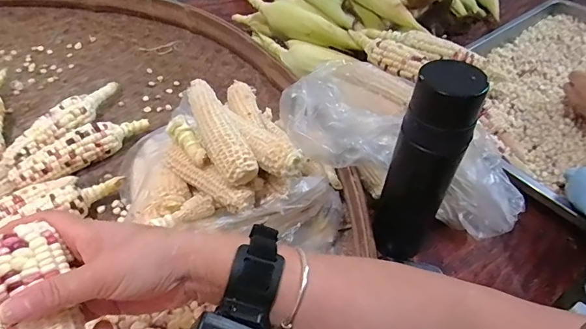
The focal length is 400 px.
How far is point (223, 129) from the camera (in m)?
0.407
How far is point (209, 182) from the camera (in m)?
0.401
